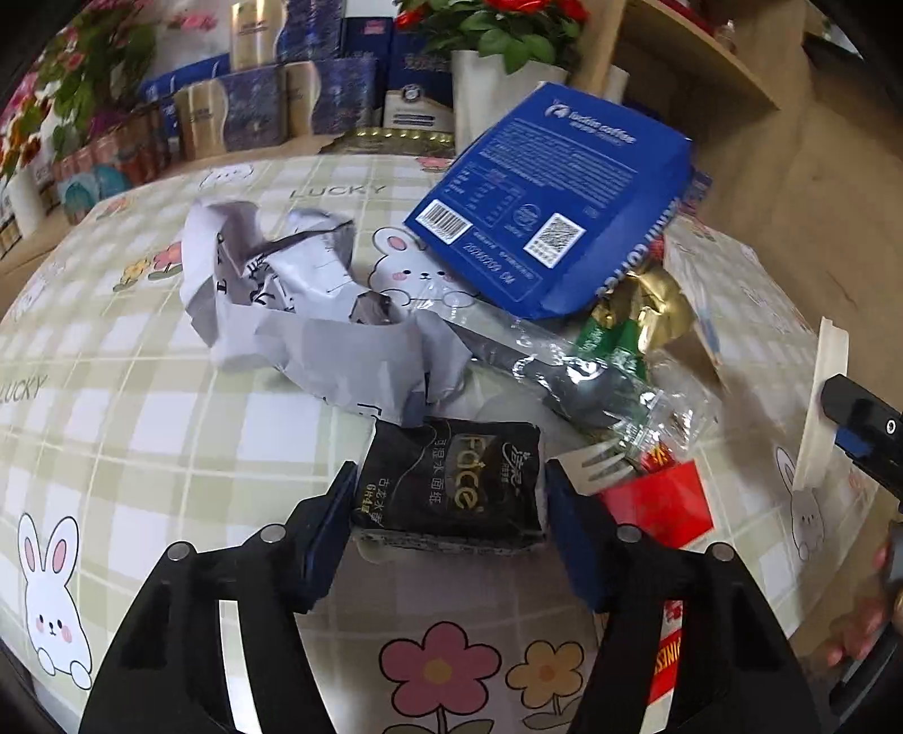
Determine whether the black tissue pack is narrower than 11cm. yes
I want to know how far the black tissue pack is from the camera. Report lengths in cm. 10.7cm
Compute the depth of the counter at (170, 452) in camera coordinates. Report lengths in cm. 11.7cm
